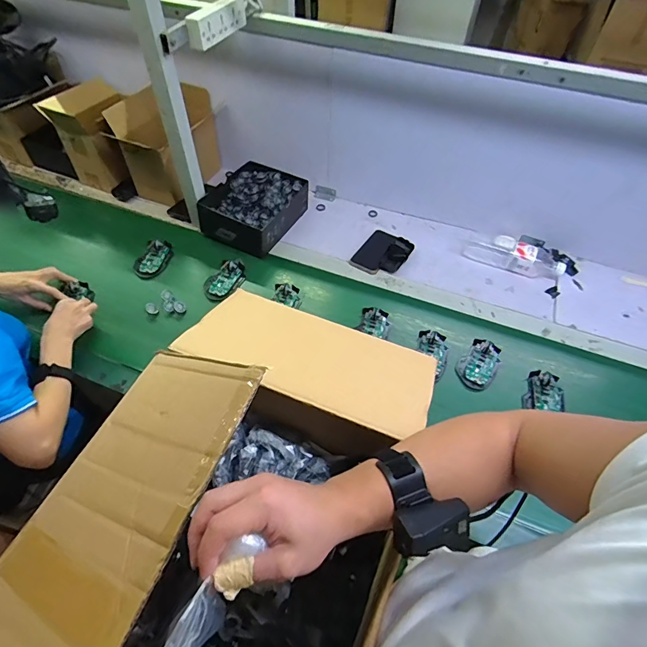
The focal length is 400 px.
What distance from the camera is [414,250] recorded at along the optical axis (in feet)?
3.26

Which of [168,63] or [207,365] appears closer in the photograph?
[207,365]

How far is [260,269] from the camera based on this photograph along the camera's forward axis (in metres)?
0.96

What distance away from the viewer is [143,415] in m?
0.45

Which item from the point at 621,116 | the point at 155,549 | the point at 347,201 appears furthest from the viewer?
the point at 347,201

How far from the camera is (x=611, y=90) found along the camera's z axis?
0.71m

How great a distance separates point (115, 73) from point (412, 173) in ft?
2.98

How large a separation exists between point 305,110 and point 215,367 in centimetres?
83.4

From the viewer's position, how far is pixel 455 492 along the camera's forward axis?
1.267 ft

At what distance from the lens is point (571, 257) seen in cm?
97.9

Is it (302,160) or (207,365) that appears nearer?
(207,365)

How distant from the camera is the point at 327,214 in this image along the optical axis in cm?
109.0

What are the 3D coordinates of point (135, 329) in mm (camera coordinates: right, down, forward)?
(-391, 13, 841)

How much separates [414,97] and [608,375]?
2.320ft

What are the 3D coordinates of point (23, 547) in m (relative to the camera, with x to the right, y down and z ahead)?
(-0.282, 0.211, 0.380)

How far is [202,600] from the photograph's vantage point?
309 millimetres

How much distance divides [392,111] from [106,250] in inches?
30.10

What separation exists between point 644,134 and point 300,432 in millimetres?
825

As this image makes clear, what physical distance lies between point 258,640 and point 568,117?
973 millimetres

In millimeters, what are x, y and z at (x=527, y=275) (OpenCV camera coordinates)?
(477, -113, 942)

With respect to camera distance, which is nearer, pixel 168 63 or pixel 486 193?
pixel 168 63

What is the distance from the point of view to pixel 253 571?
0.32 m

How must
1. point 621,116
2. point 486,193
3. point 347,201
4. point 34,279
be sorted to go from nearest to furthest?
point 621,116, point 34,279, point 486,193, point 347,201
